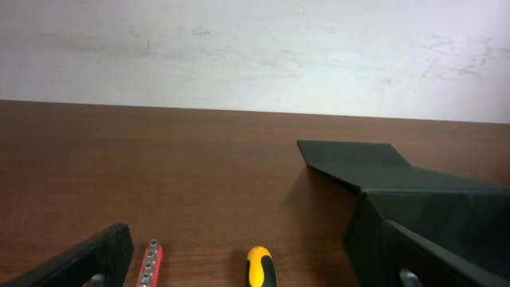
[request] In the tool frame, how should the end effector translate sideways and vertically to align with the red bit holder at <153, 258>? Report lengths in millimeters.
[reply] To center the red bit holder at <153, 258> on the tool axis, the gripper moves 101 millimeters to the left and 141 millimeters down.
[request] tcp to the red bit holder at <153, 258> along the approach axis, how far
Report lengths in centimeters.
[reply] Looks like 10.7 centimeters.
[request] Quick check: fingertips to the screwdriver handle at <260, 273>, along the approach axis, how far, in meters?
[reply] Looks like 0.088 meters.
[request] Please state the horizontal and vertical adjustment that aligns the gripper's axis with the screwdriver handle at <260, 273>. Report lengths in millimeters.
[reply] Move 5 millimeters to the right and 137 millimeters down.
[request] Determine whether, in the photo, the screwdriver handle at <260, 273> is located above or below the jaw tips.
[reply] In the photo, the screwdriver handle at <260, 273> is below the jaw tips.
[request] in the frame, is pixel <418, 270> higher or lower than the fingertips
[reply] Pixel <418, 270> is lower in the frame.
